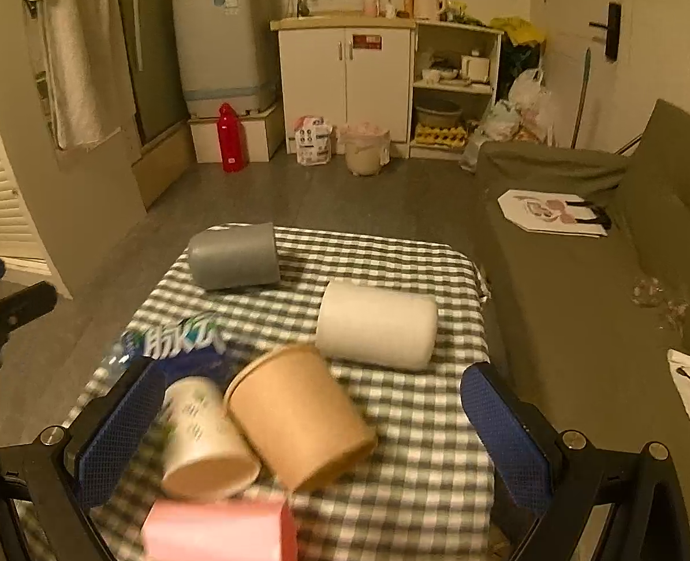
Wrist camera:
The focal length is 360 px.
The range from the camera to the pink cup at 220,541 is 16.3 centimeters.
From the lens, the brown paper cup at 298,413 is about 22.0 centimeters away.
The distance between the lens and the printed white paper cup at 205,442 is 20.7 centimeters.
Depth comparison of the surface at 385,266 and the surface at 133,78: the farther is the surface at 133,78.
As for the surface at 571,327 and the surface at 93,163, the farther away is the surface at 93,163.
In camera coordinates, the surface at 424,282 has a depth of 42.5 centimeters.
